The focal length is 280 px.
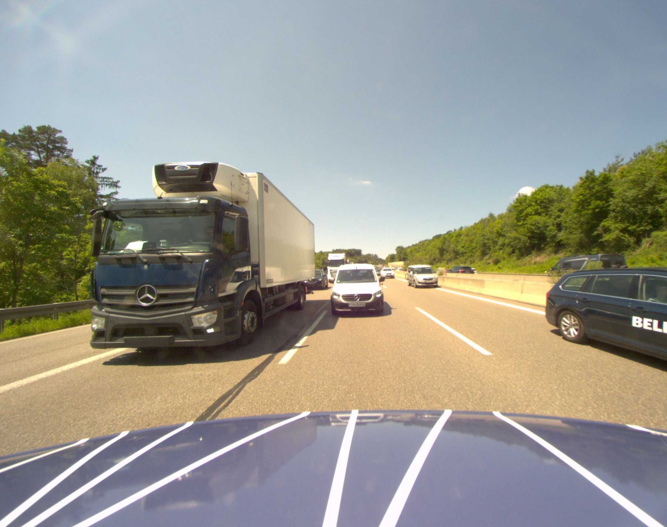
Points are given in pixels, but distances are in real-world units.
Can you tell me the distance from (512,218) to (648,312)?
69528mm

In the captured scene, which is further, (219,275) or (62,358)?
(62,358)

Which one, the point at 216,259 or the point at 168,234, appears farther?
the point at 168,234

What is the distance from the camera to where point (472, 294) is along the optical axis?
1527 cm

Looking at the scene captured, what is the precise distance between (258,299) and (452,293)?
1369 cm

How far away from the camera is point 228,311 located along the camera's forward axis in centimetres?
525

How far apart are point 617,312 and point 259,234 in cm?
697

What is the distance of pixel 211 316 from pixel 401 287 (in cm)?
1968

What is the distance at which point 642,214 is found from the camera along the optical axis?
33.1 meters

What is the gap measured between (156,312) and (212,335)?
0.93 metres

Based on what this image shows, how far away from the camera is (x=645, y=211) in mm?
33751

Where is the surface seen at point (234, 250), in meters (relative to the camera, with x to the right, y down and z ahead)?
(-1.76, -0.21, 5.12)

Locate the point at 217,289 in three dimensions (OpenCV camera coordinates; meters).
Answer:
(-2.02, 0.47, 5.04)

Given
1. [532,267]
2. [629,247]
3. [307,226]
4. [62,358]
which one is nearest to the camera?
[62,358]

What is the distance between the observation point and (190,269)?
4.79 m

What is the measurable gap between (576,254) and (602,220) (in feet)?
20.7

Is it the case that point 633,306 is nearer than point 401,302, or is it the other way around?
point 633,306

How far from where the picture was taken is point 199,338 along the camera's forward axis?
186 inches

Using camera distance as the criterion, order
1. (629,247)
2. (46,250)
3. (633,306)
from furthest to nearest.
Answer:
(629,247)
(46,250)
(633,306)

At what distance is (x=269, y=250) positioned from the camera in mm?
7343

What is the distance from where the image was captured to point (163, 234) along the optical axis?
21.1 feet

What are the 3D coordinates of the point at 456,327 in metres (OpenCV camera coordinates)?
(3.39, 1.75, 7.23)

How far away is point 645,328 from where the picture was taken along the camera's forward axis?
349 cm
